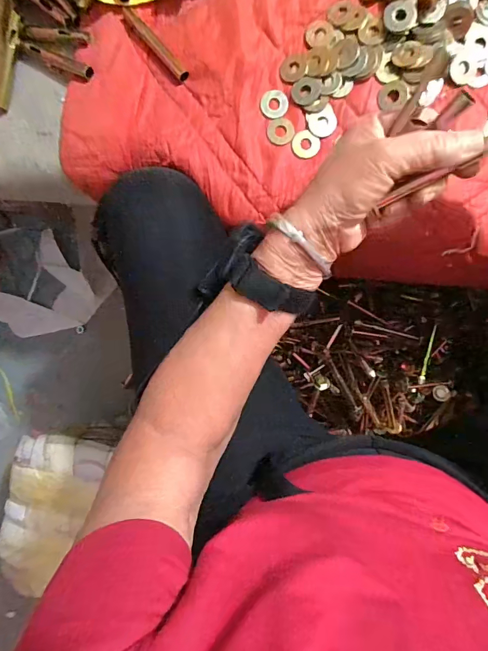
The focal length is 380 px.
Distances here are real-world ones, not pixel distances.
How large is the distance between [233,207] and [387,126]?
14.6 cm

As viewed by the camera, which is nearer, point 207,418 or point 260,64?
point 207,418

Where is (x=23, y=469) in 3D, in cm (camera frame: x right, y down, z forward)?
(-36.8, 24.0, 63.5)

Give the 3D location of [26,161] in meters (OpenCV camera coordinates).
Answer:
(-0.219, -0.165, 0.383)

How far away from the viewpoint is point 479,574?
230mm

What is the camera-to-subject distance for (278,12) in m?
0.344

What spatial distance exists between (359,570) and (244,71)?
15.76 inches

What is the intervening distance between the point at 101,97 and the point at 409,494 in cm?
45.1

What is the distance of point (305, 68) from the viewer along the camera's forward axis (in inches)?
13.40

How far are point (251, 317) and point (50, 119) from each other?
0.304 meters

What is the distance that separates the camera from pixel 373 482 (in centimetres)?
31.5

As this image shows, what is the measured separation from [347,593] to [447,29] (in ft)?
1.405

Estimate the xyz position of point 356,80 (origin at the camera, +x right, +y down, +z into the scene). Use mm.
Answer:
(99, -217, 337)

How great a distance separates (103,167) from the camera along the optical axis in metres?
0.365

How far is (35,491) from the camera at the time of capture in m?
0.617

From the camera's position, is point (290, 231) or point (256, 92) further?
point (256, 92)

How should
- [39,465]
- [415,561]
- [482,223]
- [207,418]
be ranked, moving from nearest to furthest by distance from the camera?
1. [415,561]
2. [207,418]
3. [482,223]
4. [39,465]

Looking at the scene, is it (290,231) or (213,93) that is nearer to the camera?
(290,231)

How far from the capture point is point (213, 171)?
1.139ft

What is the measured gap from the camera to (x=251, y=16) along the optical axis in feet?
1.133

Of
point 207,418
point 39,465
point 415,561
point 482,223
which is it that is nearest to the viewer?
point 415,561

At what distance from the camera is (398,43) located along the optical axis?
12.92 inches

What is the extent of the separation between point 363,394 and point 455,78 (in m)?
0.413
